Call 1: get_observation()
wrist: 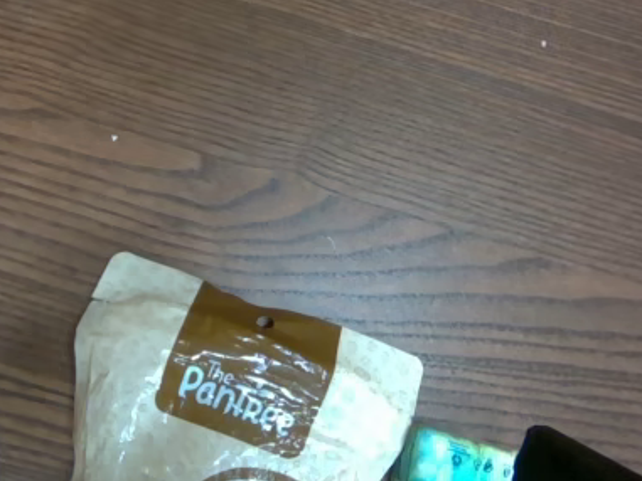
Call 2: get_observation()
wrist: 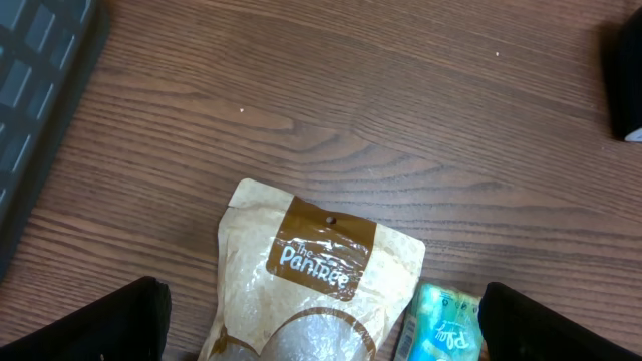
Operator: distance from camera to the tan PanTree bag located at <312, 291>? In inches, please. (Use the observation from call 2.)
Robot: 8.9
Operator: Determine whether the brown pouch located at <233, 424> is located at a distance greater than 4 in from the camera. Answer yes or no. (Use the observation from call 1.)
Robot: yes
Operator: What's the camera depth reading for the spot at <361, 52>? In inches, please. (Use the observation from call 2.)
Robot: 11.4
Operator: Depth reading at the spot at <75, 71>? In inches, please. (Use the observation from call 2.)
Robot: 9.2
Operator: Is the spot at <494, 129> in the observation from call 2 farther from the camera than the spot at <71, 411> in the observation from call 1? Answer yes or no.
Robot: yes
